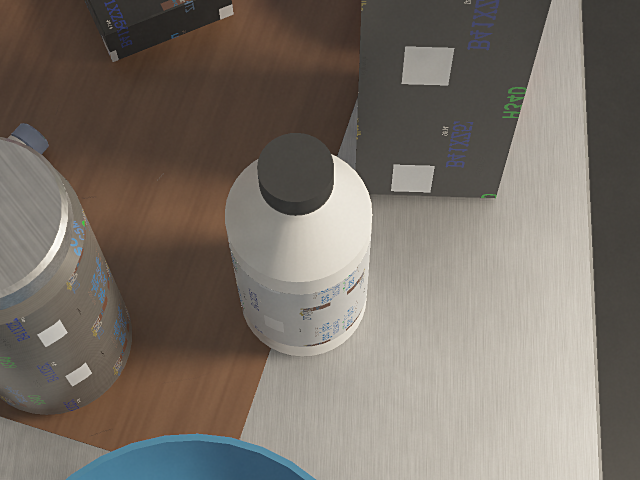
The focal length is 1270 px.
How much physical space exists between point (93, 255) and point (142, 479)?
113mm

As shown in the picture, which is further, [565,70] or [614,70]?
[614,70]

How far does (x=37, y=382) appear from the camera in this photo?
1.811 ft

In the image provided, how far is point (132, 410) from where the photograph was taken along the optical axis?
0.606 metres

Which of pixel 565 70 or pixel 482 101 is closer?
pixel 482 101

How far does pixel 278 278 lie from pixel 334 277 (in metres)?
0.024

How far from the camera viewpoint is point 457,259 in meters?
0.636

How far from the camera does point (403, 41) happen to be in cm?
51.2

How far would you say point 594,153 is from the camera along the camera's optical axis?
64.78 inches

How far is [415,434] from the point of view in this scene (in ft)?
1.973

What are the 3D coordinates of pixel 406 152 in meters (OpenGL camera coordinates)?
(0.041, 0.042, -0.603)

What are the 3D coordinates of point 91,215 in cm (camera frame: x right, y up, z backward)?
(-11.6, 1.2, -64.6)

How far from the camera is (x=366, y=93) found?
0.553 meters

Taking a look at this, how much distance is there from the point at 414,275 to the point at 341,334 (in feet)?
0.177

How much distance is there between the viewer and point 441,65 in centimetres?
52.8

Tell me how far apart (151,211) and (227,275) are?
5.3cm

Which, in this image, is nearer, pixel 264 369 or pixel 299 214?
pixel 299 214
